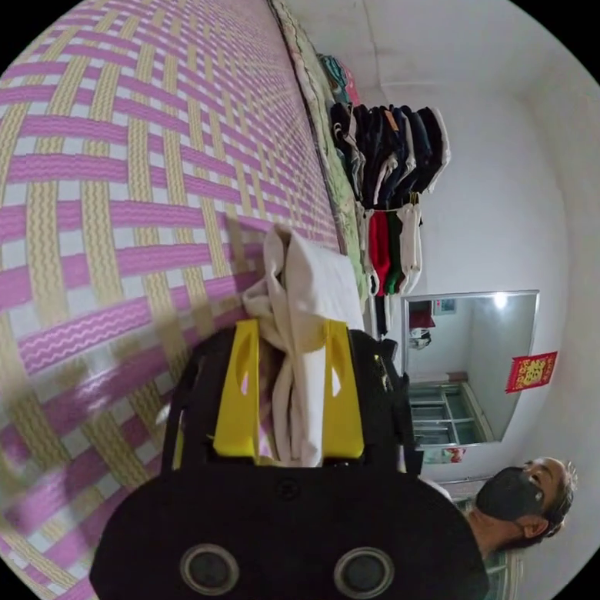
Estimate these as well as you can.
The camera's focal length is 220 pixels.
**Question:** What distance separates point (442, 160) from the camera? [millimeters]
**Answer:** The camera is 670 millimeters from point (442, 160).

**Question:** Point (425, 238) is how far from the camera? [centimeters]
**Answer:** Close to 177.1 centimeters.

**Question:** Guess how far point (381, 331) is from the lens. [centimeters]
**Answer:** Point (381, 331) sits about 178.2 centimeters away.

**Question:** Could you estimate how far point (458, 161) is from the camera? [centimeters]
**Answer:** 148.8 centimeters, roughly.

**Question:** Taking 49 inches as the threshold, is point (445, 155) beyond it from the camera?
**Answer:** no

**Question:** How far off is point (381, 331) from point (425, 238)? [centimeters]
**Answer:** Roughly 96.6 centimeters.

